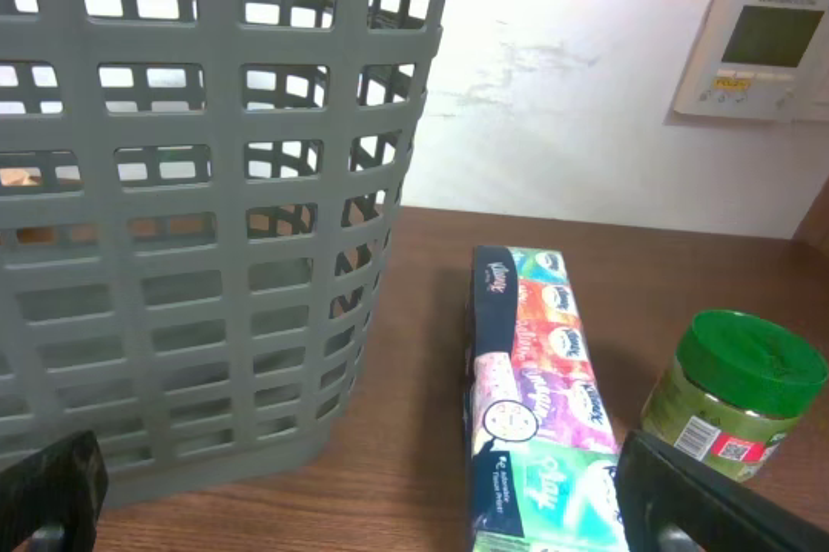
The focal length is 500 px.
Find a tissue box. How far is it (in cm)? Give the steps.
Location: (539, 431)
Opposite edges: (465, 404), (598, 395)
Apparent span = sqrt((598 - 465)^2 + (404 - 395)^2) = 133 px
True span: about 7.1 cm
Distance = focal length * true span / apparent span = 500 * 7.1 / 133 = 26.7 cm
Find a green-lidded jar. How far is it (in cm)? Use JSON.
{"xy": [737, 390], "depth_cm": 26.2}
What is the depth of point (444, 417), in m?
0.326
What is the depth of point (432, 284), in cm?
46.8
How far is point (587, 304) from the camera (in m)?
0.459
